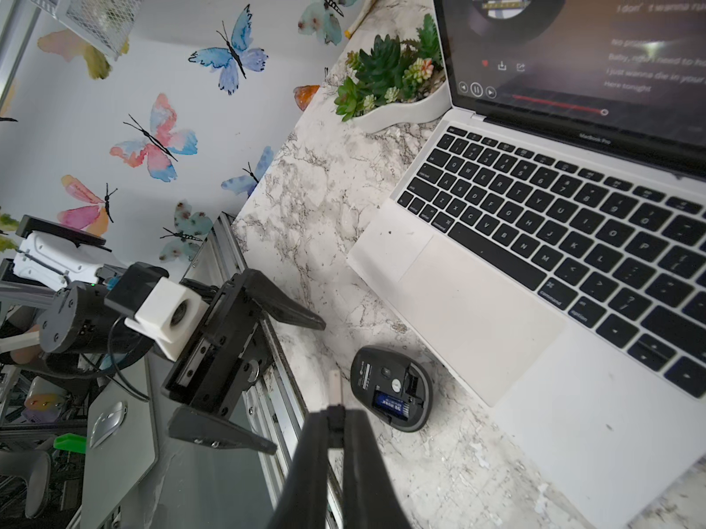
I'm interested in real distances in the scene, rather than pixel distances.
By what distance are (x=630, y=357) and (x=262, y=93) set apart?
65.2cm

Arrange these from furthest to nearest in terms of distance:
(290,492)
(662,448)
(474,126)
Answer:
(474,126) → (662,448) → (290,492)

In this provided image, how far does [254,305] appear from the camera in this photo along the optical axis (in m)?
0.27

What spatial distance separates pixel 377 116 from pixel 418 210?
5.70 inches

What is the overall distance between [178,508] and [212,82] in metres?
0.69

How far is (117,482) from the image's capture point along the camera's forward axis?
527mm

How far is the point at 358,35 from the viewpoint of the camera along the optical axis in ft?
1.77

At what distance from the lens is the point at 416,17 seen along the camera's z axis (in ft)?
1.50

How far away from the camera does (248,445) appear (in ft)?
0.82

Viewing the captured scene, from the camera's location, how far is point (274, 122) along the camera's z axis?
24.81 inches

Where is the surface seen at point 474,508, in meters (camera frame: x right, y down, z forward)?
(0.094, 0.178, 0.241)

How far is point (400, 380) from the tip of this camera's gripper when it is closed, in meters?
0.19

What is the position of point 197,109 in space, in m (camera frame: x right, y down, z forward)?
(-0.301, -0.278, 0.543)

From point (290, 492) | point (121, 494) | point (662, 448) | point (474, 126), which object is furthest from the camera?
point (121, 494)

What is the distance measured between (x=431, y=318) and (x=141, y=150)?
0.59 metres

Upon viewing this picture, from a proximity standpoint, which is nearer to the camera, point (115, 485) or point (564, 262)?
point (564, 262)

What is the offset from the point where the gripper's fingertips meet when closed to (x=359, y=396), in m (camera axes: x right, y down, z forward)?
(0.009, 0.073, 0.207)

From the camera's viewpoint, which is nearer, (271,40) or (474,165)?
(474,165)

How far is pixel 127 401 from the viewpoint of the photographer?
609 mm

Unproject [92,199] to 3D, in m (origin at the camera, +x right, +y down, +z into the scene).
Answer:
(-0.497, -0.116, 0.521)

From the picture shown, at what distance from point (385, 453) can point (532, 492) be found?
121mm

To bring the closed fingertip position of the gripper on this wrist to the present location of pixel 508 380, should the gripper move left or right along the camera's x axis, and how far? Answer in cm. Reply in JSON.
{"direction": "right", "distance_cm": 12.5}

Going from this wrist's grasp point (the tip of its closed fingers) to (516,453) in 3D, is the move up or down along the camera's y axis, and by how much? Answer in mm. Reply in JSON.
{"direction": "down", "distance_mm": 84}

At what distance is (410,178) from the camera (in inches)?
14.36

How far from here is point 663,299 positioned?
211 mm

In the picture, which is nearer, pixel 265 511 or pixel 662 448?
pixel 662 448

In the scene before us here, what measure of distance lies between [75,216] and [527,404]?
741 millimetres
